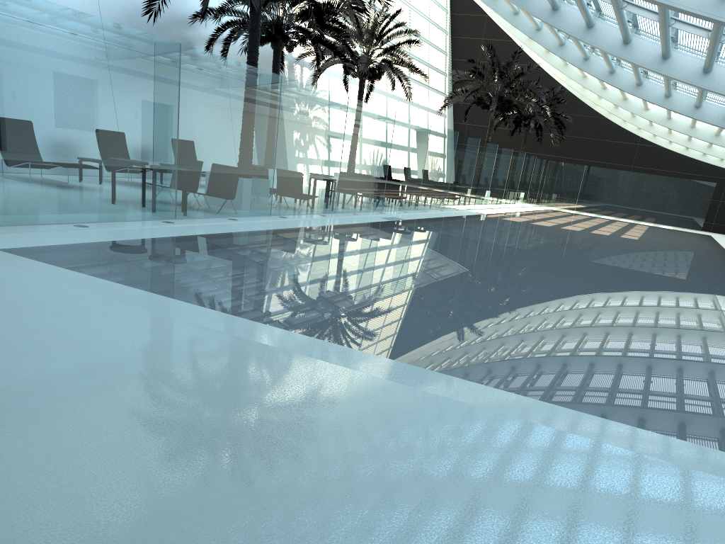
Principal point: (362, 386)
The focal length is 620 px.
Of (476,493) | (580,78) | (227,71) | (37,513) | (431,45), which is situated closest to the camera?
(37,513)

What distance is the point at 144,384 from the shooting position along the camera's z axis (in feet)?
12.0

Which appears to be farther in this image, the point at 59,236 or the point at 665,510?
the point at 59,236

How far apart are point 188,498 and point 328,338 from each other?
9.26ft

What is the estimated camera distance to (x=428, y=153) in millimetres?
19719

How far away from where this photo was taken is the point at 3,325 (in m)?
4.29

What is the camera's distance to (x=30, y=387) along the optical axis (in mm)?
3412

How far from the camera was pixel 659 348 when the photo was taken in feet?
21.5

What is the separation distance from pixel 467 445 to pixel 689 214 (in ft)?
124

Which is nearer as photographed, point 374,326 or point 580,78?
point 374,326

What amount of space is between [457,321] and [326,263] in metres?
2.91

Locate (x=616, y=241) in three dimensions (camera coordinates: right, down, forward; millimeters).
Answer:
(8141, -4650, 19798)

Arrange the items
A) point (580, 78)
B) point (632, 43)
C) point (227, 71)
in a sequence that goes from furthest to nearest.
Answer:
1. point (580, 78)
2. point (632, 43)
3. point (227, 71)

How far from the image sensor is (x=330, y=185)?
14.7 m

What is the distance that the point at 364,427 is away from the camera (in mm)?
3515

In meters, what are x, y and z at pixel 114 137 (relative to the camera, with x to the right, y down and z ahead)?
(-3.56, -3.57, 8.85)

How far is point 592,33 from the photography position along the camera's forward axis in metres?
14.7

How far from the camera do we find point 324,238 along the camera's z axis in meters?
11.1

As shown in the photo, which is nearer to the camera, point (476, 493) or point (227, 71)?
point (476, 493)

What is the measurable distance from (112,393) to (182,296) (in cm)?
258

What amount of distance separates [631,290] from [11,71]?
9381 mm

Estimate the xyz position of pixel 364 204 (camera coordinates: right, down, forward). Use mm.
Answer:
(48, -4904, 16587)

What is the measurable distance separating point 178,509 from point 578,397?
10.7ft
